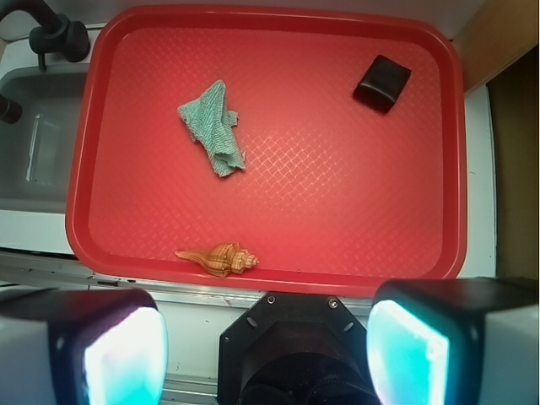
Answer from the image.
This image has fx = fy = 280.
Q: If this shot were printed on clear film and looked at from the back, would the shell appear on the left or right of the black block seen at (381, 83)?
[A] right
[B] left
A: A
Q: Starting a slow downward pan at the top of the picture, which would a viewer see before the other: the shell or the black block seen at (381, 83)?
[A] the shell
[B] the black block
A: B
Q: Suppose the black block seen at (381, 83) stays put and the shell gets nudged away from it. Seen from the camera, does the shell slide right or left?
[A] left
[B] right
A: A
